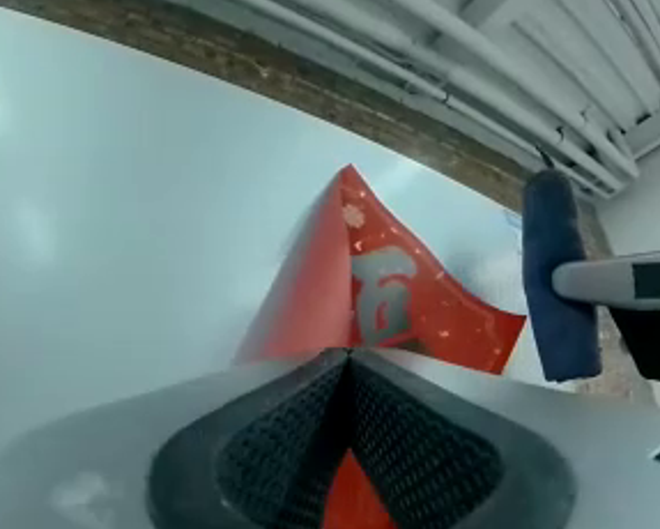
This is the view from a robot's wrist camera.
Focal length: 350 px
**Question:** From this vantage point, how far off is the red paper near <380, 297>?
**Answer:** 18.3 centimetres

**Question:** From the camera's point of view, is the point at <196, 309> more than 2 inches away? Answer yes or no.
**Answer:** yes

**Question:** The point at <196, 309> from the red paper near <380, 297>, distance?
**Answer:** 9.0 centimetres

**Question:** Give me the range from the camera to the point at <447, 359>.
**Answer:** 18.9 centimetres

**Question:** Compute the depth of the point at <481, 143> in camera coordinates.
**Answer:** 168.6 centimetres

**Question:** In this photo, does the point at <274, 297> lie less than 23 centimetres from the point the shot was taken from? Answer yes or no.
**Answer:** yes

